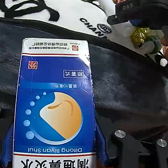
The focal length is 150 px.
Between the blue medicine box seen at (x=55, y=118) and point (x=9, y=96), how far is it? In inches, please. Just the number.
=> 4
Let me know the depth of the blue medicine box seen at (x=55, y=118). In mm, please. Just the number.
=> 90
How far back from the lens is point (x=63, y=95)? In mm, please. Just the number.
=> 97
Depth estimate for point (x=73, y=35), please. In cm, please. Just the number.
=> 19
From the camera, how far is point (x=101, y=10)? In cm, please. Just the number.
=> 28
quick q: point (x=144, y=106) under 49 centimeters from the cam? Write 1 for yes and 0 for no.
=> 1
